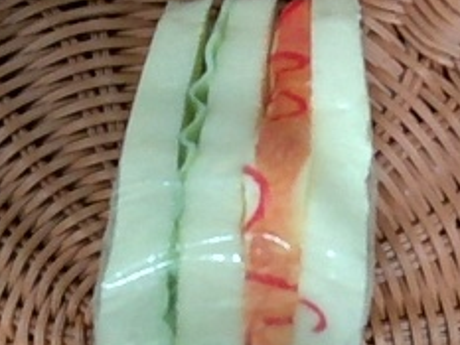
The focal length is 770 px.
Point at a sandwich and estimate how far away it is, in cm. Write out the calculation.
Position in the image: (228, 336)
Edges: (97, 304), (368, 309)
Span in pixels = √((368 − 97)² + (309 − 304)²) = 271 px
True span ≈ 5.0 cm
Depth = focal length × true span / span in pixels = 770 × 5.0 / 271 = 14.2 cm
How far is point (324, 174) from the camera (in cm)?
14.8
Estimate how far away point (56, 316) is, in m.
0.22
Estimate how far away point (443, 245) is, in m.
0.21
